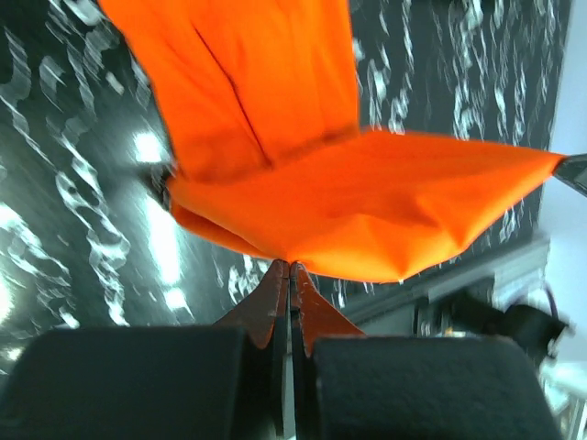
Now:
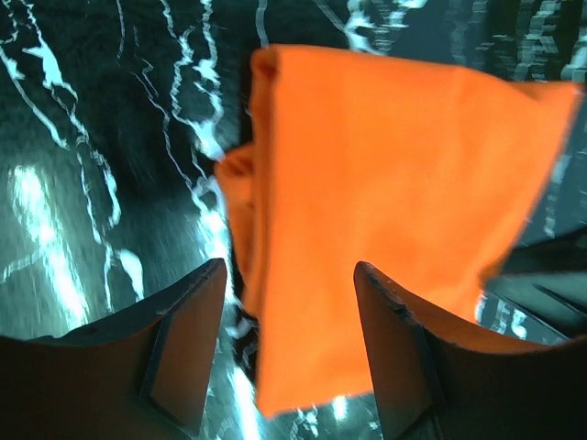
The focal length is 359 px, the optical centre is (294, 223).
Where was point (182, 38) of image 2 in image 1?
out of view
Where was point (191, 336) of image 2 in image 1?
on the gripper
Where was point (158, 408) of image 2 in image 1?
on the gripper
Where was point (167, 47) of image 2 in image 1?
out of view
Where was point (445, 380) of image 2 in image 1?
on the gripper
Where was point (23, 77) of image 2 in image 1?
out of view
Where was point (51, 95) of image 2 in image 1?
out of view
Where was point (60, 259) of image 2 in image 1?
out of view
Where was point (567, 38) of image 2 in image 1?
out of view
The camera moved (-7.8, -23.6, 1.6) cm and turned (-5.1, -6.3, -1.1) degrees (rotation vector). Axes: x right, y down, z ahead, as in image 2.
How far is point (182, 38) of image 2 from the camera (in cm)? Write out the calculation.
Match in image 1: out of view, so can't triangulate
Estimated depth ≈ 16.4 cm
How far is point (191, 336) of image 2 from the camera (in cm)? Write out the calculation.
Match in image 1: it moves with the camera, so can't triangulate
Estimated depth ≈ 10.2 cm
